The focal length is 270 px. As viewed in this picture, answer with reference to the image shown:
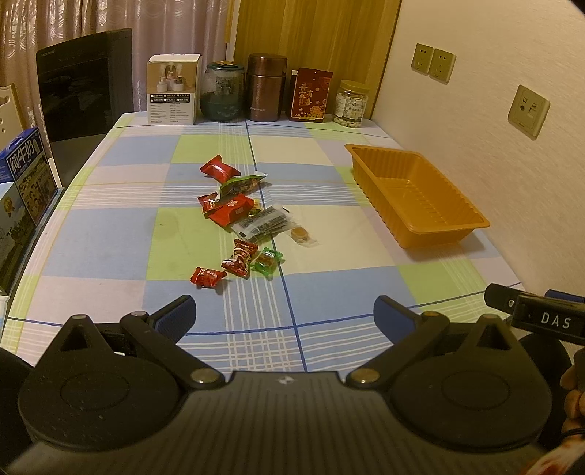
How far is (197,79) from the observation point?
59.4 cm

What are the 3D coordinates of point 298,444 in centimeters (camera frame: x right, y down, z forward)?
(0.3, 4.0, 4.0)

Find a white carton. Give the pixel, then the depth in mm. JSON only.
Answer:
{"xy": [174, 90], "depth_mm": 592}

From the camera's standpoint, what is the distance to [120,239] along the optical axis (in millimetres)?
347

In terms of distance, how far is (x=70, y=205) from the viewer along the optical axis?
1.243 feet

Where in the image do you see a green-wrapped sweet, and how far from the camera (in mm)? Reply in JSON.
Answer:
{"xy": [269, 259], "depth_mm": 352}

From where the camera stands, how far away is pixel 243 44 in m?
0.653

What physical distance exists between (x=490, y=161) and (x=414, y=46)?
1.450ft

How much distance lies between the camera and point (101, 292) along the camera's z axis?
27.9cm

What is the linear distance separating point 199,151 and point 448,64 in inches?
26.11

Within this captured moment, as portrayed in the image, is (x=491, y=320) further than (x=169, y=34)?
No

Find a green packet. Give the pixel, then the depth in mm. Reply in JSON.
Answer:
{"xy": [240, 184], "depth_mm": 454}

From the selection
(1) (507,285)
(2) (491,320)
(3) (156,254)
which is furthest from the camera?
(1) (507,285)

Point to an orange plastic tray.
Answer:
(472, 221)

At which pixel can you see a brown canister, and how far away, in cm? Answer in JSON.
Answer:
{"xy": [266, 88], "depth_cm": 67.7}

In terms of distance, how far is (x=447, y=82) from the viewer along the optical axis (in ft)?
1.764

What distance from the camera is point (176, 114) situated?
0.639m

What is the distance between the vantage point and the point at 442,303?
341 mm

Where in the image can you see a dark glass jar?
(222, 91)

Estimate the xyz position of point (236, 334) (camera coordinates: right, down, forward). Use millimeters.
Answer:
(-53, 112, 280)

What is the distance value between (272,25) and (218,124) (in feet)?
1.135

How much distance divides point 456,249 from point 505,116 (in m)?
0.316

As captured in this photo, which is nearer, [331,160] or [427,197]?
[427,197]
